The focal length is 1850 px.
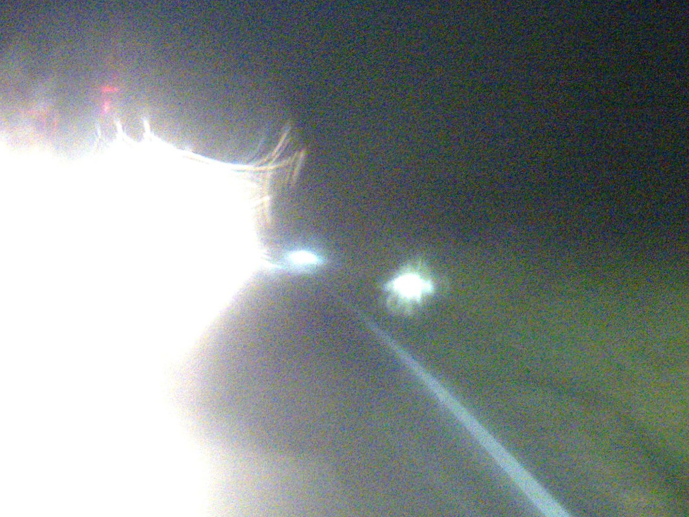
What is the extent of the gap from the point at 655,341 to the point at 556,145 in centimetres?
2198

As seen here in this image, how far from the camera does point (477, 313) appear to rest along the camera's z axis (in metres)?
31.9

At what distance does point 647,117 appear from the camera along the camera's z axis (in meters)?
32.2

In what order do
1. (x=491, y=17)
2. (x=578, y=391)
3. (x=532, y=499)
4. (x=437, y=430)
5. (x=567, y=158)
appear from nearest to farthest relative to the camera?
1. (x=532, y=499)
2. (x=437, y=430)
3. (x=578, y=391)
4. (x=567, y=158)
5. (x=491, y=17)

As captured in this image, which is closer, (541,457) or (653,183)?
(541,457)

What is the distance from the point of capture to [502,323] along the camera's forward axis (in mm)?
28900

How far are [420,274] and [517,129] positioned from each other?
53.3 ft

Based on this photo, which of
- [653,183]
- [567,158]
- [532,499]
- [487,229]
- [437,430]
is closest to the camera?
[532,499]

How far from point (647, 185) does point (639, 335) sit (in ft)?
37.0

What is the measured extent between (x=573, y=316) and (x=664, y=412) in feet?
33.3

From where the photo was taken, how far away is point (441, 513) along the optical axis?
1029 cm

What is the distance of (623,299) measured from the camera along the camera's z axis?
24.4m

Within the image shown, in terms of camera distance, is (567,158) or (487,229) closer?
(567,158)

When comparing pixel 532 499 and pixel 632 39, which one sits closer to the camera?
pixel 532 499

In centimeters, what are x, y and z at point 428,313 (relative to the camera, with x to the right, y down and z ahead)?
(146, 95, 3208)

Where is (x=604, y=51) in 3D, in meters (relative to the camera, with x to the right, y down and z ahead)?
(4.95, -3.90, 35.21)

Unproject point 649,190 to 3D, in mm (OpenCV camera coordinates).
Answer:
(5036, -1118, 30557)

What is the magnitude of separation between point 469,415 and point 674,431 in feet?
6.34

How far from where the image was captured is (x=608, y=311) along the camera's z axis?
2369 centimetres

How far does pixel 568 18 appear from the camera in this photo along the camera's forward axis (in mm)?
40013

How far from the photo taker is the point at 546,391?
57.7 ft

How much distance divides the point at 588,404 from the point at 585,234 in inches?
665

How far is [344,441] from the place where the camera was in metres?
13.7
